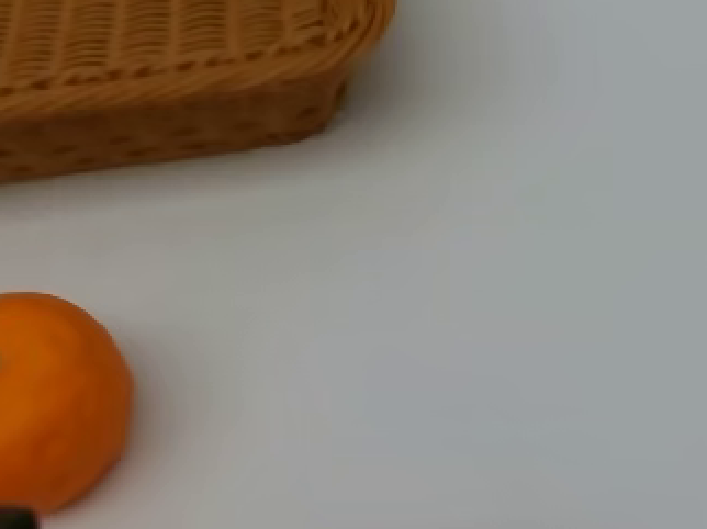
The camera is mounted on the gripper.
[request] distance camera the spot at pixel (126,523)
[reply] Around 17.3 inches
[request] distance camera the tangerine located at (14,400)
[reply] Around 16.5 inches
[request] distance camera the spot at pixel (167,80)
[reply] Around 19.2 inches
